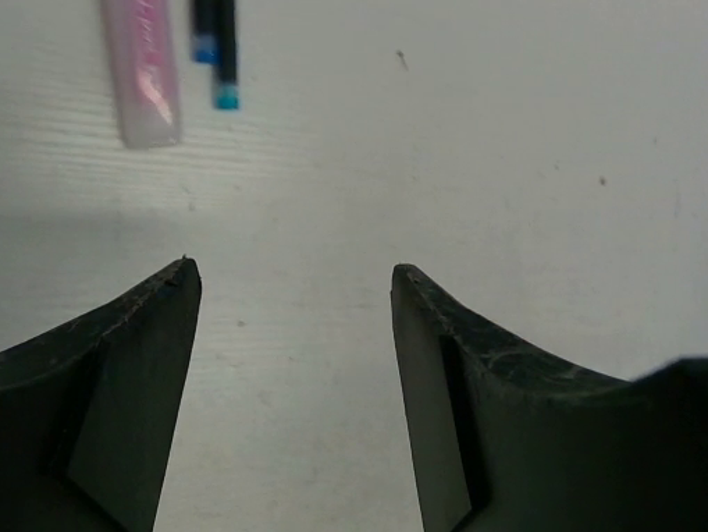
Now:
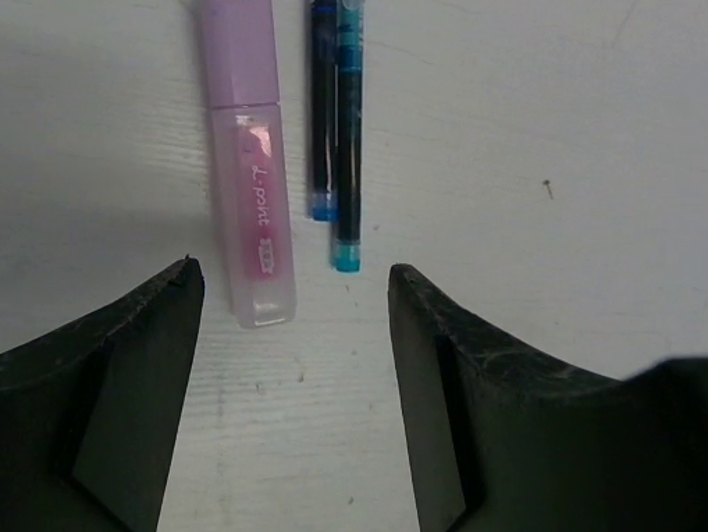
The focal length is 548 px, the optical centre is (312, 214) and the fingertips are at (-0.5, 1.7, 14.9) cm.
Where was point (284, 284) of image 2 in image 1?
[171, 111]
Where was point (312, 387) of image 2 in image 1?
[204, 217]
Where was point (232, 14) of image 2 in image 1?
out of view
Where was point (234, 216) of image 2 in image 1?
[123, 44]
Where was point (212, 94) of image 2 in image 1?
out of view
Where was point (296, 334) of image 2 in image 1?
[187, 166]
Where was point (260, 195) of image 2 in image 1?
[147, 26]
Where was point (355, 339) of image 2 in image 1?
[241, 175]
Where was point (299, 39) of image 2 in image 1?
out of view
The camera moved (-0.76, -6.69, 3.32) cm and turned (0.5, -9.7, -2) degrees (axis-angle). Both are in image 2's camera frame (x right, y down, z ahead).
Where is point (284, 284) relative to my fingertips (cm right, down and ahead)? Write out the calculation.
Match in image 1: (171, 111)
Lens distortion: small
Corrected for the turn = (171, 111) rotated by (-0.5, 9.7, 2) degrees = (270, 116)
Parallax in y = 116 − 284 = -168 px
Pixels from centre = 116 − 214 = -98 px
Depth = (focal length × move down − pixels from centre × move ahead) ÷ parallax = (548 × (-6.69) − (-98) × 3.32) ÷ (-168) = (-3666.12 − (-325.36)) ÷ (-168) = -3340.76 ÷ (-168) = 19.9 cm
Right of the camera = (x − centre x) × depth ÷ focal length = (284 − 312) × 19.9 ÷ 548 = -1.0 cm
Down from the camera = (y − centre y) × depth ÷ focal length = (284 − 214) × 19.9 ÷ 548 = 2.5 cm
Offset = (right, down, depth) − fingertips = (-1.0, 2.5, 19.9) − (-0.5, 1.7, 14.9) = (-0.5, 0.8, 5.0) cm
Is that point where the fingertips would close? no
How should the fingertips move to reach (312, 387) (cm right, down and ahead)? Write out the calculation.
Match in image 1: (204, 217)
Lens distortion: small
Corrected for the turn = (204, 217) rotated by (-0.5, 9.7, 2) degrees = (298, 220)
Parallax in y = 220 − 387 = -167 px
Pixels from centre = 220 − 214 = 6 px
Depth = (focal length × move down − pixels from centre × move ahead) ÷ parallax = (548 × (-6.69) − 6 × 3.32) ÷ (-167) = (-3666.12 − 19.92) ÷ (-167) = -3686.04 ÷ (-167) = 22.1 cm
Right of the camera = (x − centre x) × depth ÷ focal length = (312 − 312) × 22.1 ÷ 548 = 0.0 cm
Down from the camera = (y − centre y) × depth ÷ focal length = (387 − 214) × 22.1 ÷ 548 = 7.0 cm
Offset = (right, down, depth) − fingertips = (0.0, 7.0, 22.1) − (-0.5, 1.7, 14.9) = (0.5, 5.3, 7.2) cm
Is that point where the fingertips would close? no
